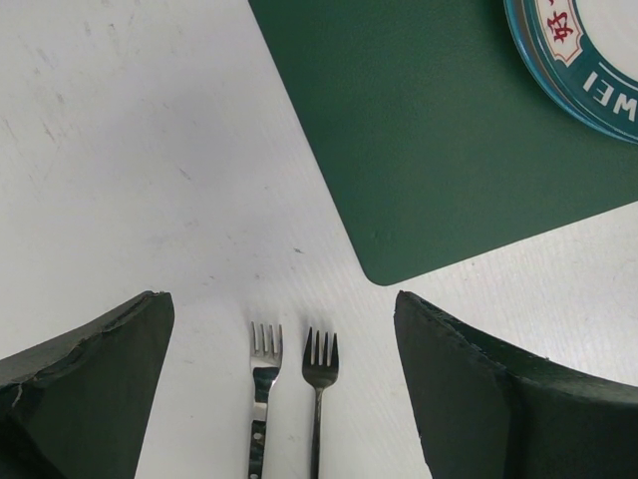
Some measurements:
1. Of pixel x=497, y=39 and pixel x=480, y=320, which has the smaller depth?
pixel x=497, y=39
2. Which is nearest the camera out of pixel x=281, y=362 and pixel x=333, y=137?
pixel x=333, y=137
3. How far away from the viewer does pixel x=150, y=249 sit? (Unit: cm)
30
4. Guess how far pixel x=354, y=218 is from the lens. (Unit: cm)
29
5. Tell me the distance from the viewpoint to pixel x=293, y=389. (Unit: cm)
34
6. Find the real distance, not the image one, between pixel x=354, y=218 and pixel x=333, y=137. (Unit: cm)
5
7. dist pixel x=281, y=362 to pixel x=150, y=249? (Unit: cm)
13
